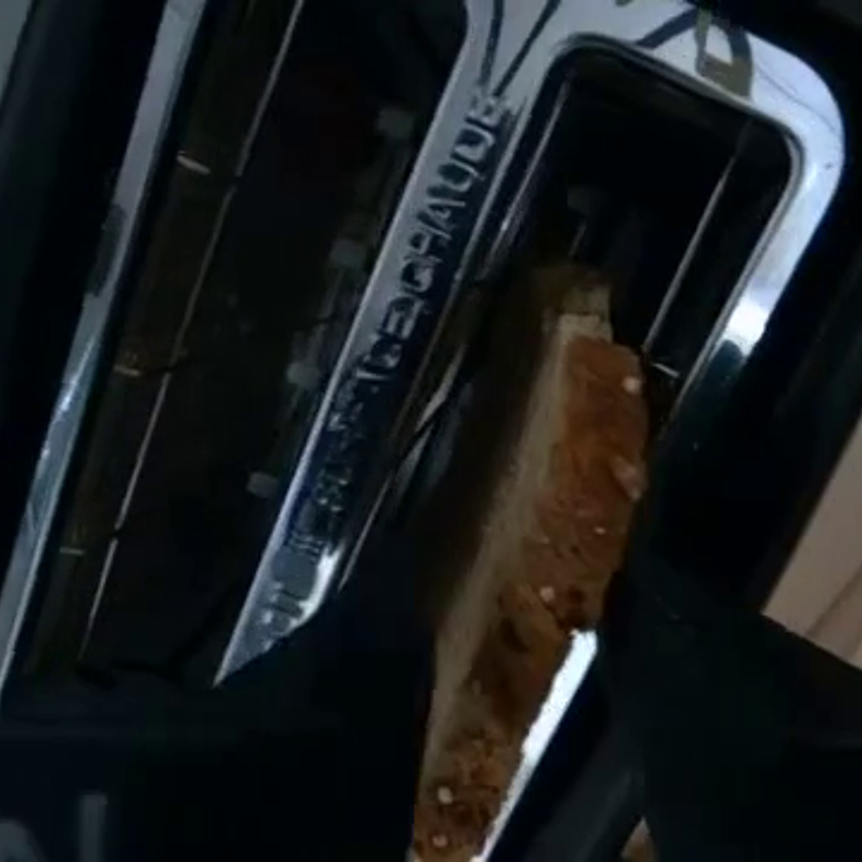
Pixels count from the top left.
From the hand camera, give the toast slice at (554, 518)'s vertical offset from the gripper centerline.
19 millimeters up
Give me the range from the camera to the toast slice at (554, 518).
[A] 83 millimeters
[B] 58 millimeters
A
